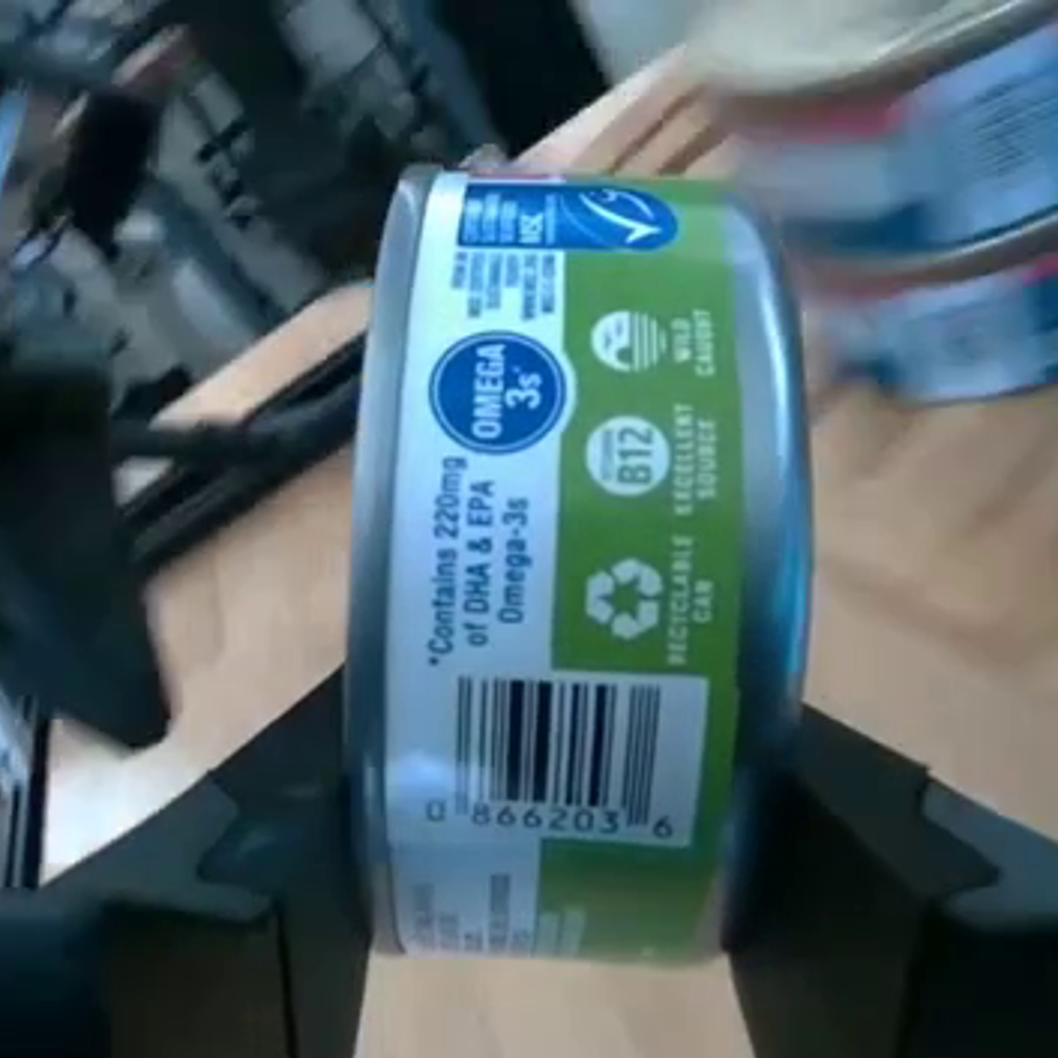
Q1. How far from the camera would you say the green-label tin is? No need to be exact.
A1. The z-distance from the camera to the green-label tin is 8 cm.

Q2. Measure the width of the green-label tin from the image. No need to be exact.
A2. The breadth of the green-label tin is about 4 cm.

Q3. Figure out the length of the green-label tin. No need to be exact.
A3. Measured end to end, the green-label tin is approximately 7 cm.

